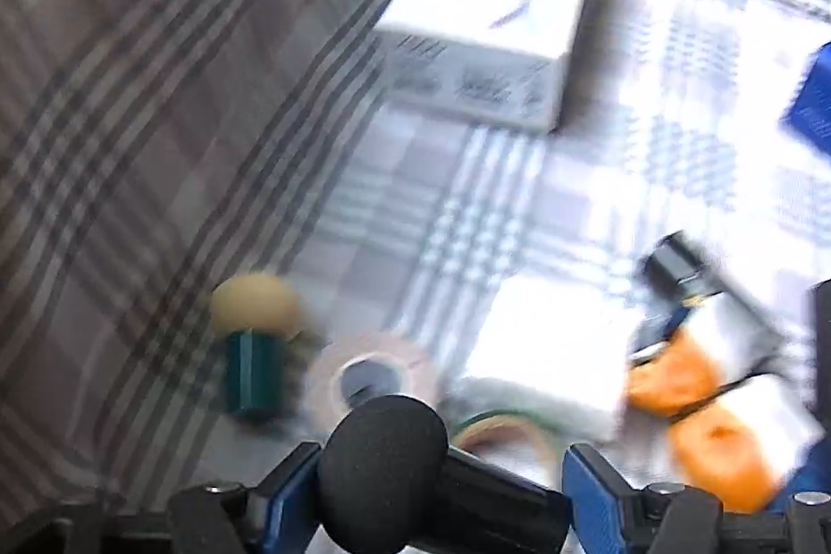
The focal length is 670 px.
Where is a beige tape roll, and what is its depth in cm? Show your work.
Position in the image: (358, 369)
Endpoints: (305, 394), (431, 361)
Size in the image = sqrt((431 - 305)^2 + (394 - 361)^2) = 130 px
Physical size: about 4.7 cm
Depth = focal length * physical size / size in the image = 670 * 4.7 / 130 = 24.2 cm
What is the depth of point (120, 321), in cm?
22.5
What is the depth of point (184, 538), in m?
0.083
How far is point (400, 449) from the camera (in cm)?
12.8
